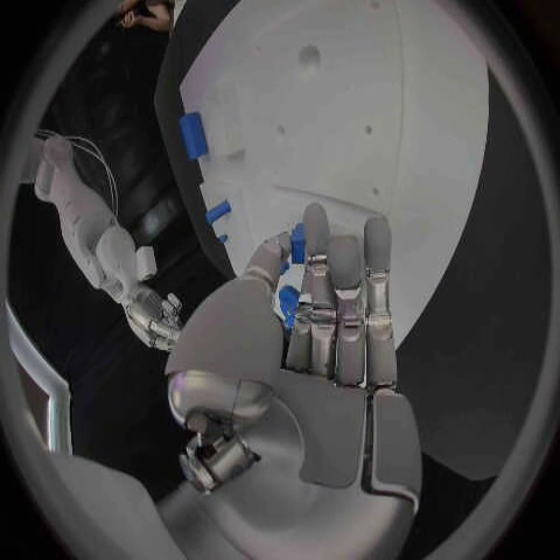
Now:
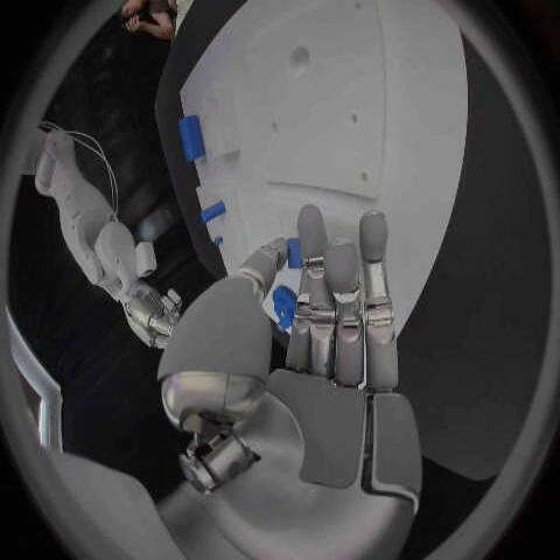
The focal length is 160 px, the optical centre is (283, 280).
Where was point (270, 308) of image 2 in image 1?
[277, 307]
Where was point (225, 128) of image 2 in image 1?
[229, 129]
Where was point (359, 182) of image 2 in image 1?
[372, 197]
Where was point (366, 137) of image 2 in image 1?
[380, 150]
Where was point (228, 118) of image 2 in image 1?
[231, 118]
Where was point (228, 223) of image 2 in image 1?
[233, 222]
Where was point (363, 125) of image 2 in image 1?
[377, 137]
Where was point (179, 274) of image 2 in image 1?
[183, 266]
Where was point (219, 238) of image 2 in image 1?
[225, 236]
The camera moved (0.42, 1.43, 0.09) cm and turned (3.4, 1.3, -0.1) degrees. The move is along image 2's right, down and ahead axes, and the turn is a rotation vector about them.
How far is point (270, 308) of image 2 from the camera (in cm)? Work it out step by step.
Match in image 1: (277, 307)
Lens distortion: small
With the camera's turn undone = (277, 307) rotated by (-3.4, -1.3, 0.1) degrees = (273, 317)
Parallax in y = 317 - 308 = 9 px, too small to triangulate
Depth by eye: about 30.5 cm
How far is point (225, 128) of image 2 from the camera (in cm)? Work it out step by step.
Match in image 1: (229, 129)
Lens distortion: too large to triangulate
Depth by eye: about 13.9 cm
